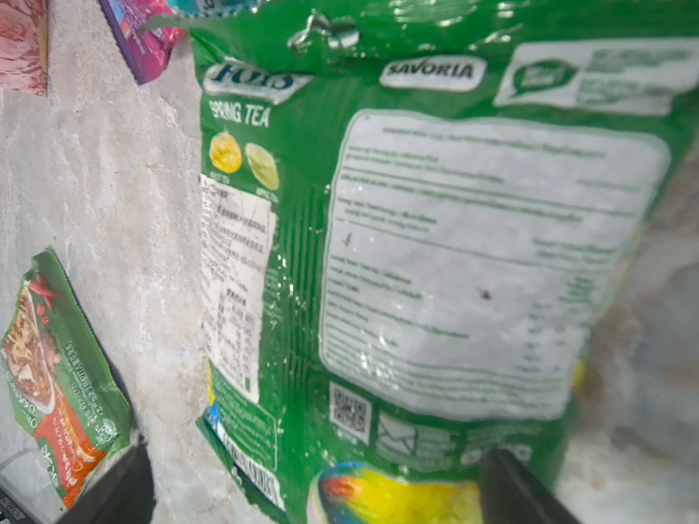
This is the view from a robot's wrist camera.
Q1. If the items were numbered upward starting from the bottom of the picture, which of the noodle-picture packet located at column 58, row 371 or the green packet located at column 430, row 249 gets the smaller number?
A1. the noodle-picture packet

Q2. If the arm swaps the places of the green packet located at column 430, row 249 and the noodle-picture packet located at column 58, row 371, which way does the noodle-picture packet located at column 58, row 371 travel in the image, right or left?
A2. right

Q3. Splitting the image down the middle, would the left piece hold less or more of the noodle-picture packet located at column 58, row 371 than the right piece?
A3. more

